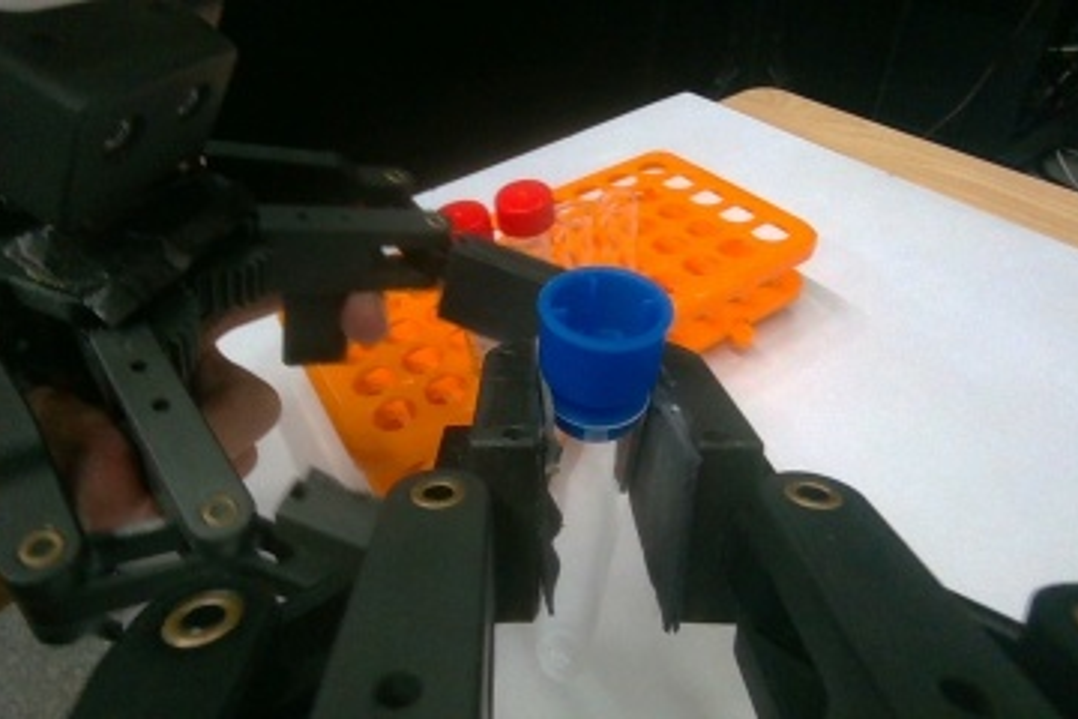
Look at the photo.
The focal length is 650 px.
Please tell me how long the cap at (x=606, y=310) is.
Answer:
about 20 millimeters
